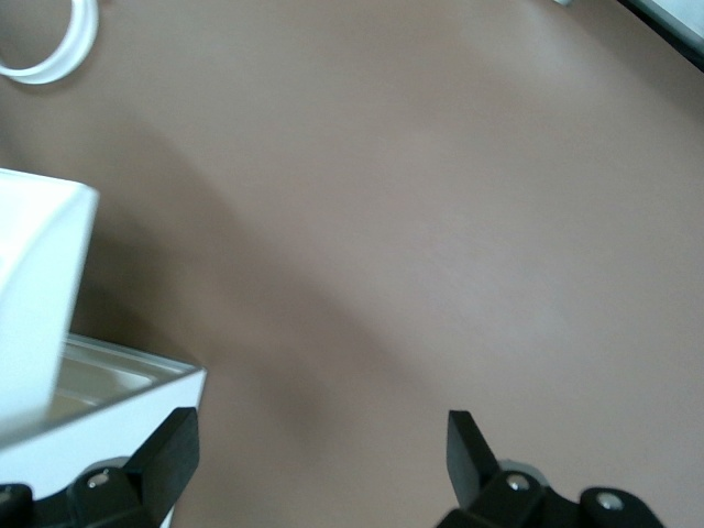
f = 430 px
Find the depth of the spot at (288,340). 48.6 cm
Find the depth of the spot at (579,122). 45.0 cm
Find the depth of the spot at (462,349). 45.8 cm
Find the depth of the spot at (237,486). 48.9 cm
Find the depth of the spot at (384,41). 48.4 cm
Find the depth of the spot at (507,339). 45.2 cm
